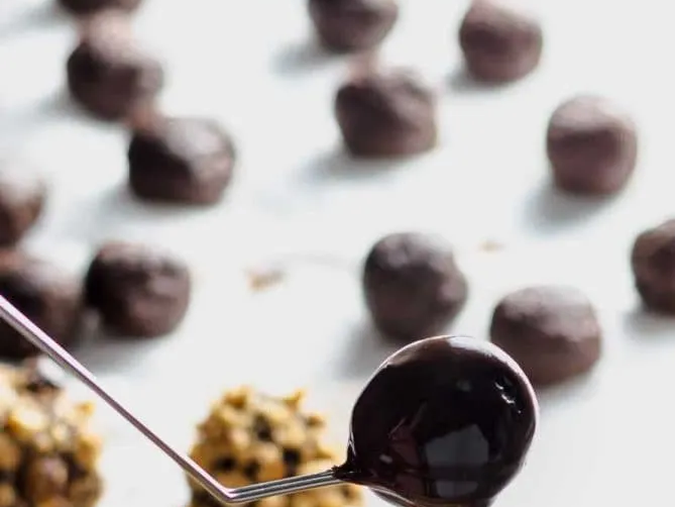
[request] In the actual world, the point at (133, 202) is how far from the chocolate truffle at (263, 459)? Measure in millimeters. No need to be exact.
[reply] 118 mm.
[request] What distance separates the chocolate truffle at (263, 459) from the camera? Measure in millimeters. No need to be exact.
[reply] 568 mm.
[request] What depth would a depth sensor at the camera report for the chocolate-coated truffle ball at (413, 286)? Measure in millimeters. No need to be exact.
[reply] 614 mm.
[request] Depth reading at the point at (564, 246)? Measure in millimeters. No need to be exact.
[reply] 652 mm.
